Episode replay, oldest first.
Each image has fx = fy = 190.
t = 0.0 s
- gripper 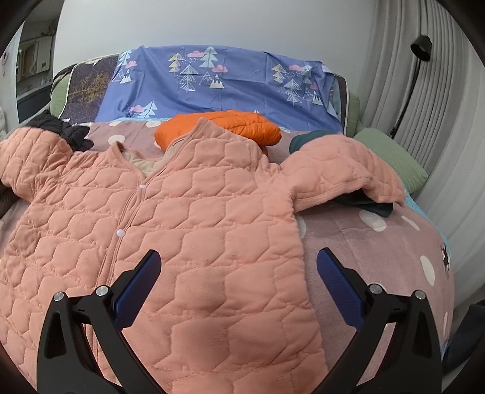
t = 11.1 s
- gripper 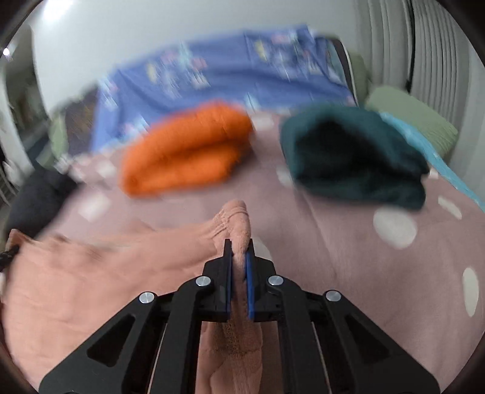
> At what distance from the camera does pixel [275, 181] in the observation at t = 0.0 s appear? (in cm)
30.0cm.
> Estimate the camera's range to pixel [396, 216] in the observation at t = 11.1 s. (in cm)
19.8cm.
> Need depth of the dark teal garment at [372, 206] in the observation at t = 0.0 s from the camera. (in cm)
32.7cm.
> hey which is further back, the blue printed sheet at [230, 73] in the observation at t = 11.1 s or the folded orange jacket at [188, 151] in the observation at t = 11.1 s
The blue printed sheet.
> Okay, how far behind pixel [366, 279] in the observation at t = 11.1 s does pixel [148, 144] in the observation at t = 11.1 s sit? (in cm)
15.6cm.
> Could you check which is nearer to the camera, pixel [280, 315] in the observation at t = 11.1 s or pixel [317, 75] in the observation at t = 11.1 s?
Pixel [280, 315] in the observation at t = 11.1 s.
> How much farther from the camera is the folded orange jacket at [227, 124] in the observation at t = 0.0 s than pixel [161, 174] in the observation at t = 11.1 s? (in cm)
7.7cm.
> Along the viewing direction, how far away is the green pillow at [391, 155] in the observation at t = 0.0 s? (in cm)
72.3cm.
